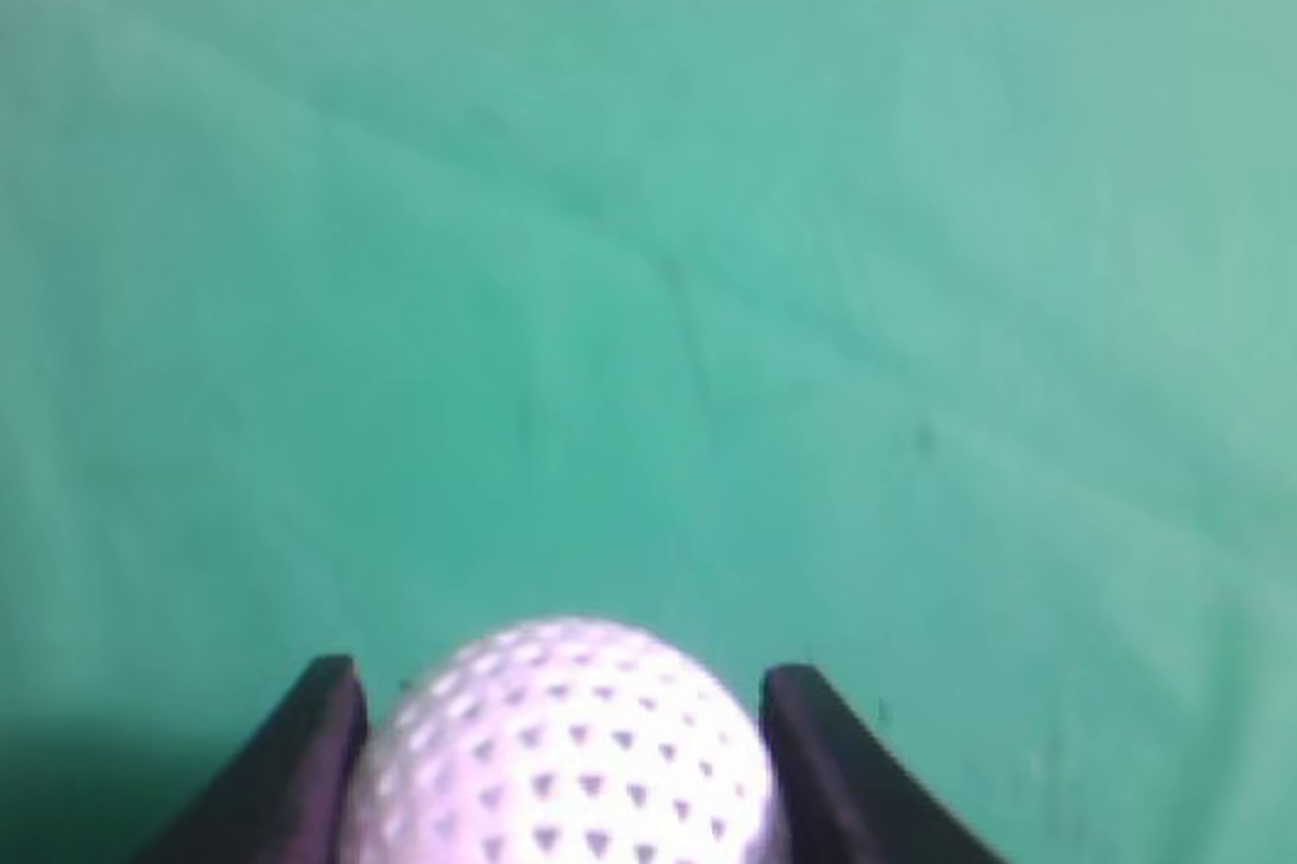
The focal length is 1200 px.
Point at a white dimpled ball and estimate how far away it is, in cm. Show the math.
Pixel: (564, 852)
Edges: (343, 824), (784, 824)
Size in pixels = 784 − 343 = 441 px
Physical size ≈ 3.5 cm
Depth = focal length × physical size ÷ size in pixels = 1200 × 3.5 ÷ 441 = 9.5 cm
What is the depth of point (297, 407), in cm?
24.2
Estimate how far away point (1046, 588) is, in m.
0.234
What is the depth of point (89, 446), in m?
0.246
